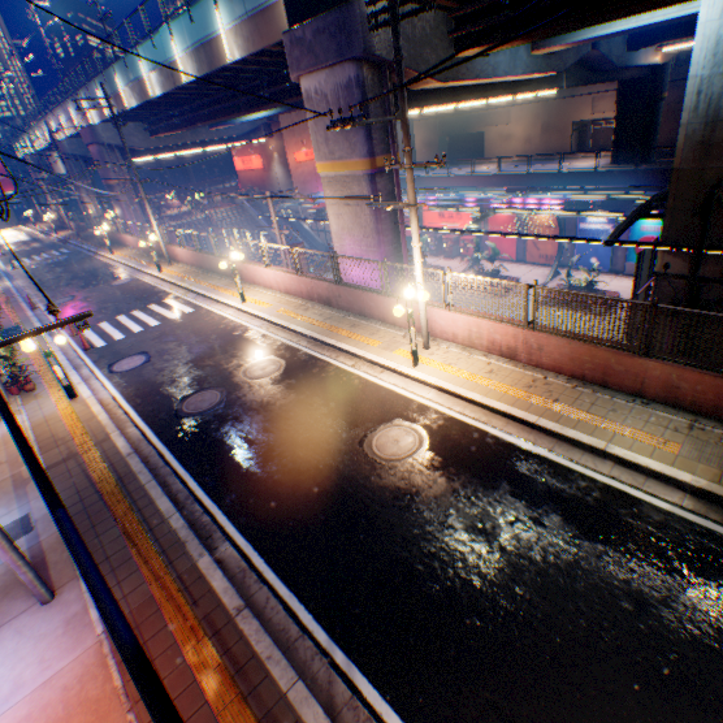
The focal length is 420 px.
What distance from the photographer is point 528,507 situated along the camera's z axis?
734cm

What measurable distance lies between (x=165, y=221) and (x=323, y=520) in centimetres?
4265

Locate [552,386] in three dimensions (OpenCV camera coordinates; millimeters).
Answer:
(4558, 599, 9810)

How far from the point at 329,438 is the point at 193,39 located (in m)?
20.5

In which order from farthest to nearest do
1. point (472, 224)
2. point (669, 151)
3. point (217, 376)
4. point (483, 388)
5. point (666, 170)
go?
point (669, 151) > point (666, 170) > point (472, 224) > point (217, 376) > point (483, 388)

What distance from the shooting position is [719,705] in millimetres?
4723

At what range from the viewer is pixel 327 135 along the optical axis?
14.5 meters

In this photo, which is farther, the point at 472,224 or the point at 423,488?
the point at 472,224

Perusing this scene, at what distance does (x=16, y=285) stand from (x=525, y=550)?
118 ft

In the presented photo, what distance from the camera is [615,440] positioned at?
8052mm

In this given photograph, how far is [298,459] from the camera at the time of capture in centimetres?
940

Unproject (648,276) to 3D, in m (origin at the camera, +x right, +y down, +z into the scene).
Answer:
(14.03, -4.17, 19.69)

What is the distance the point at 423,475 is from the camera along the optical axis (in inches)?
331

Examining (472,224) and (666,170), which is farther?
(666,170)

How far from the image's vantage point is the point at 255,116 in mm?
32883

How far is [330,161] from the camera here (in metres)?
15.0

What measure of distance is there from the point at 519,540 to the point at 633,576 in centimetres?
160

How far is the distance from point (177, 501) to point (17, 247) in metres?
52.8

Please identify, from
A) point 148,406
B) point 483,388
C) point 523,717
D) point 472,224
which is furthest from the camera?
point 472,224

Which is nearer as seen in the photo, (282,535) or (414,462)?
(282,535)

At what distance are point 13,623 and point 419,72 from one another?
16703mm

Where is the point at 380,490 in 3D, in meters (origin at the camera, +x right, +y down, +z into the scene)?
(0.38, 2.52, 8.24)

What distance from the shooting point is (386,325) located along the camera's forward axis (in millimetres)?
14101
